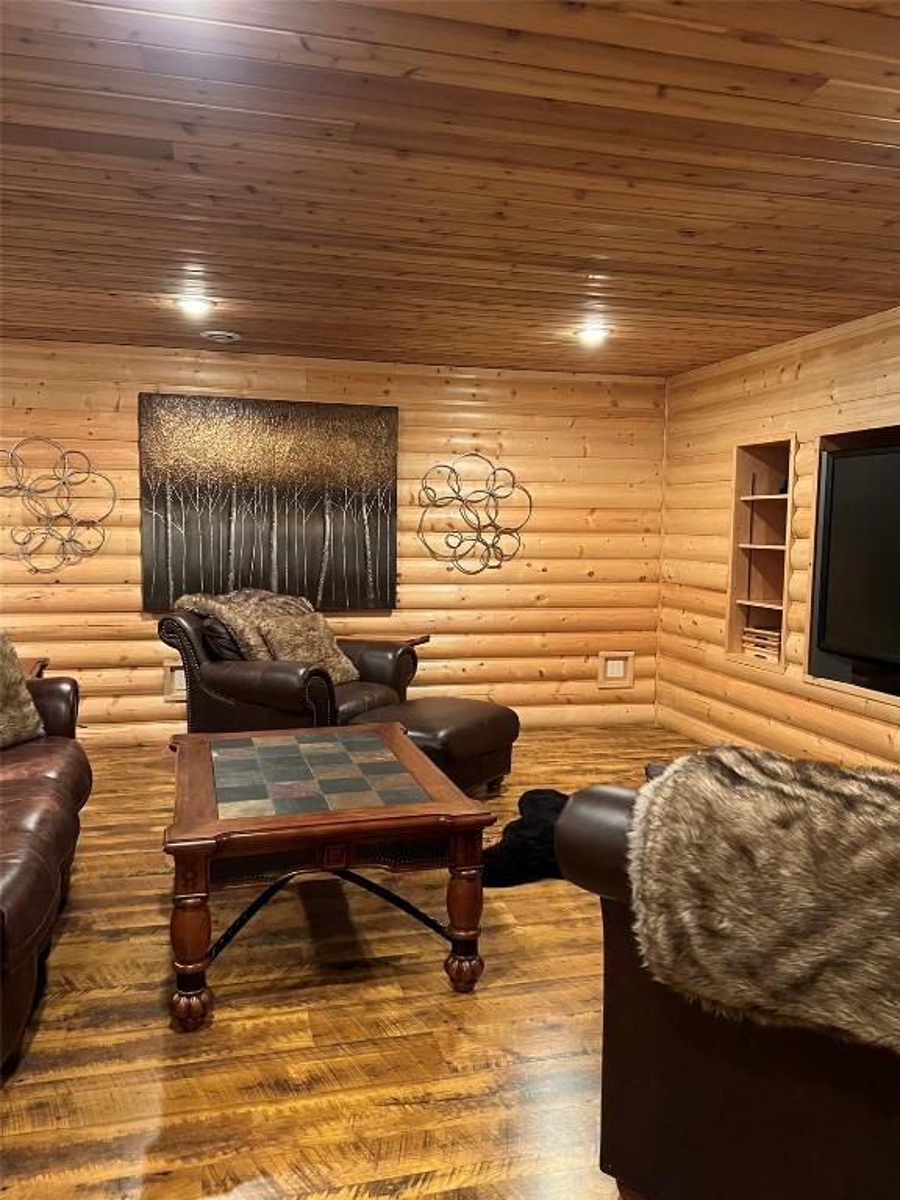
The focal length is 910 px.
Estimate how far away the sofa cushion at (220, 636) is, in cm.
443.0
